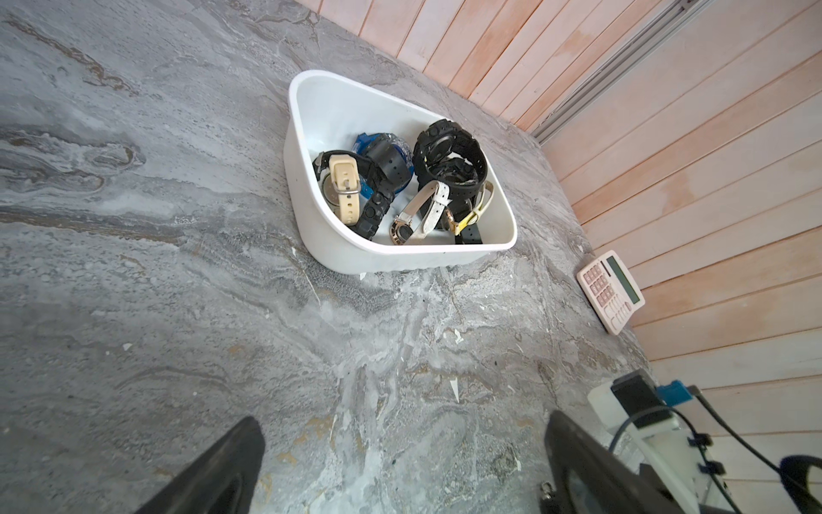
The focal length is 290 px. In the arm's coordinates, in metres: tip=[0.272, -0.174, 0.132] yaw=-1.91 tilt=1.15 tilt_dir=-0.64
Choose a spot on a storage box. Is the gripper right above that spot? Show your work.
Storage box: pixel (338, 108)
Where the gripper would land: (297, 446)
Error right in the image ≈ -0.027 m, after correcting for the viewing angle (in raw pixels, the point is right of the landing spot)
Error up in the image ≈ 0.249 m
Image right, in the arm's axes = (cos(yaw), sin(yaw)) = (cos(-1.91), sin(-1.91)) = (-0.333, -0.943)
Image up, in the arm's axes = (-sin(yaw), cos(yaw)) = (0.943, -0.333)
Move = error right * image right + error up * image up = -0.027 * (-0.333, -0.943) + 0.249 * (0.943, -0.333) = (0.244, -0.057) m
New position = tip + move = (0.272, -0.174) + (0.244, -0.057) = (0.516, -0.231) m
Length of the move = sqrt(0.244^2 + (-0.057)^2) = 0.251 m
Lined up (within 0.02 m)? 0.251 >= 0.02, so no
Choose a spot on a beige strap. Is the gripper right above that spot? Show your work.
Beige strap: pixel (341, 163)
Where the gripper would land: (297, 446)
Error right in the image ≈ -0.021 m, after correcting for the viewing angle (in raw pixels, the point is right of the landing spot)
Error up in the image ≈ 0.167 m
Image right, in the arm's axes = (cos(yaw), sin(yaw)) = (cos(-1.91), sin(-1.91)) = (-0.333, -0.943)
Image up, in the arm's axes = (-sin(yaw), cos(yaw)) = (0.943, -0.333)
Move = error right * image right + error up * image up = -0.021 * (-0.333, -0.943) + 0.167 * (0.943, -0.333) = (0.164, -0.036) m
New position = tip + move = (0.272, -0.174) + (0.164, -0.036) = (0.436, -0.210) m
Length of the move = sqrt(0.164^2 + (-0.036)^2) = 0.168 m
Lined up (within 0.02 m)? 0.168 >= 0.02, so no
